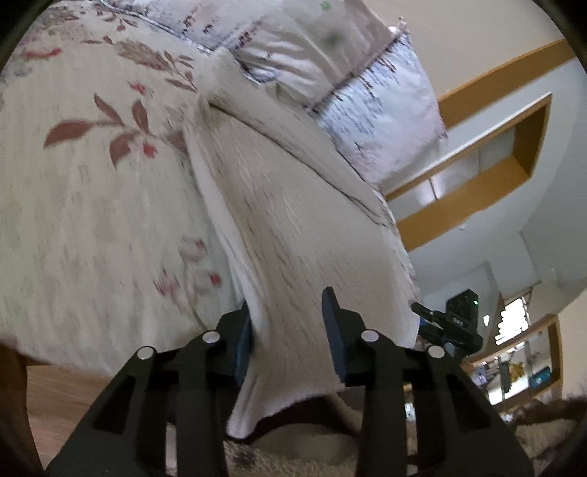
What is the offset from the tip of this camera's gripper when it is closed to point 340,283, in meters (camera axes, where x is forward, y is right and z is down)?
(0.091, 0.049, 0.008)

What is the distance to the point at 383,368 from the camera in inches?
2.38

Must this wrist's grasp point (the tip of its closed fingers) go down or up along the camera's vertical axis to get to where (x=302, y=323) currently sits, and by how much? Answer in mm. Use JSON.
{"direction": "down", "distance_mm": 24}

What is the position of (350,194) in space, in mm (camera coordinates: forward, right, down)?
(406, 110, -86)

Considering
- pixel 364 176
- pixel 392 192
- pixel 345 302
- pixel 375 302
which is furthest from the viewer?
pixel 392 192

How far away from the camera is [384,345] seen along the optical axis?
72mm

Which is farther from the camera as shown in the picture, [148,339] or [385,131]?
[385,131]

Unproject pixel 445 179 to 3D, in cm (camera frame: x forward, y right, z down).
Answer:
(152.1, 127.9, -51.2)

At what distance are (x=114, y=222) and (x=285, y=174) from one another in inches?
7.28

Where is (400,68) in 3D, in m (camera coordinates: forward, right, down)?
(0.411, 0.284, -0.449)

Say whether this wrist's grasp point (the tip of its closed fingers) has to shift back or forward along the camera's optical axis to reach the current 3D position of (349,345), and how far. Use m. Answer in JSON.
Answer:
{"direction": "back", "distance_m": 0.054}

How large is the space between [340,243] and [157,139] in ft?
0.734

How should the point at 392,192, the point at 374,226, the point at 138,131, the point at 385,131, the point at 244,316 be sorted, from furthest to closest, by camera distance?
the point at 392,192 > the point at 385,131 > the point at 374,226 > the point at 138,131 > the point at 244,316

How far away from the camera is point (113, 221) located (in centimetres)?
8.4

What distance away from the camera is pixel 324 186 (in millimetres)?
321

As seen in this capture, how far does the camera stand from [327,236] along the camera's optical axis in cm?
24.8

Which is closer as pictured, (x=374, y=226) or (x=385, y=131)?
(x=374, y=226)

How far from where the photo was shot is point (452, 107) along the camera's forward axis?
577 millimetres

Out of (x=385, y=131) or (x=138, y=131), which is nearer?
(x=138, y=131)

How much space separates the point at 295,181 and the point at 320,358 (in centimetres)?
18.5

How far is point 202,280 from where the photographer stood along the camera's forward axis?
113mm

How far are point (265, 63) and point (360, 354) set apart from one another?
43.3cm

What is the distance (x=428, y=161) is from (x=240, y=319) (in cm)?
106.4

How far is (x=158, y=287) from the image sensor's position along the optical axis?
92 millimetres

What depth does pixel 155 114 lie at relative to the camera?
131 millimetres

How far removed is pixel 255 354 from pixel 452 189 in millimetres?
2173

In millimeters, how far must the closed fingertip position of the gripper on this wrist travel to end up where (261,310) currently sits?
32
